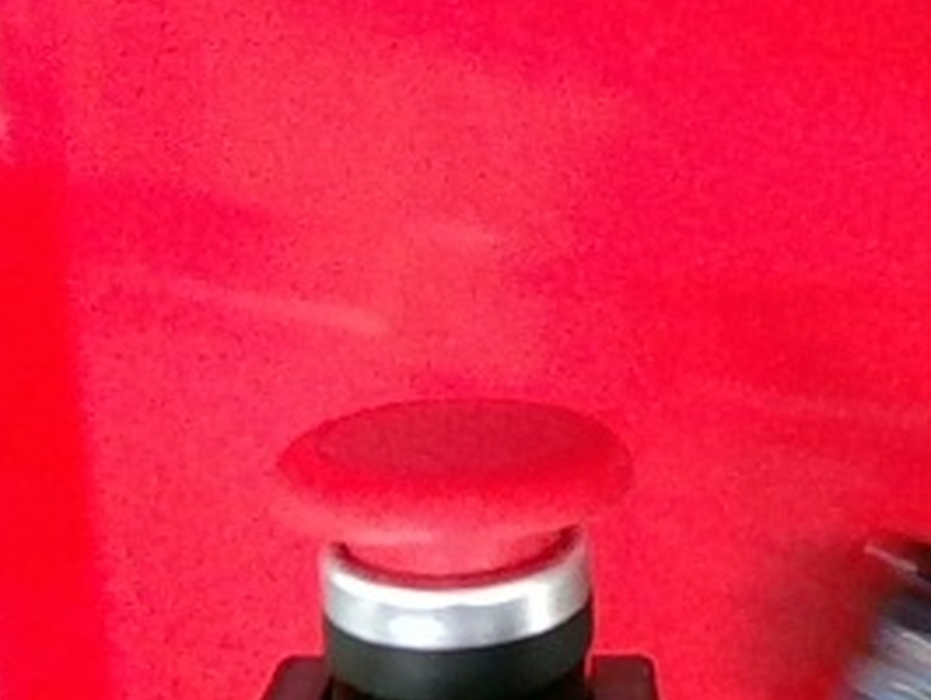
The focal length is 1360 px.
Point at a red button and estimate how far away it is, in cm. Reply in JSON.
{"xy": [439, 491], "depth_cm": 14.9}
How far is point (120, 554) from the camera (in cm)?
28.9
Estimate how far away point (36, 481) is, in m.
0.276
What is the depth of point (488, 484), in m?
0.152
